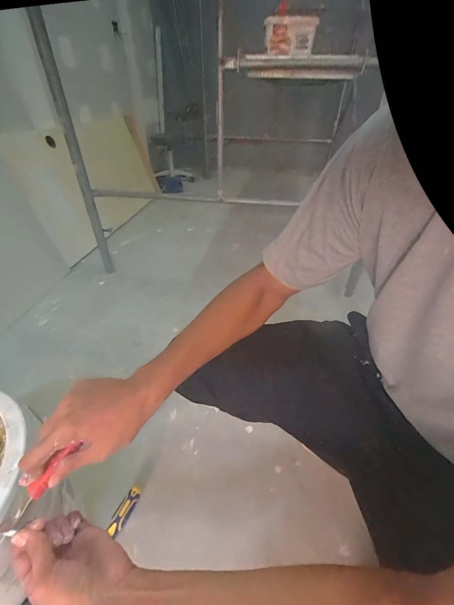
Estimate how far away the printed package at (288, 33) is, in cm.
84.7
